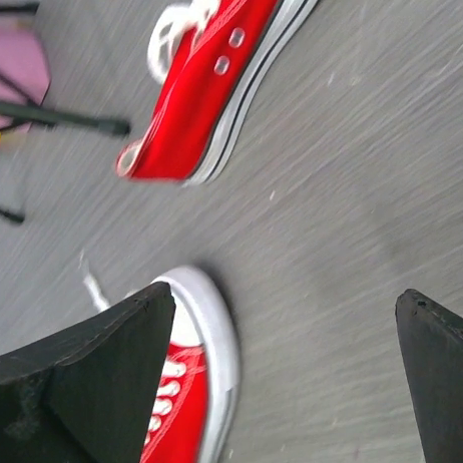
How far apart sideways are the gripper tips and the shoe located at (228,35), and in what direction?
left by 36 mm
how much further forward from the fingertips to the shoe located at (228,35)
approximately 184 mm
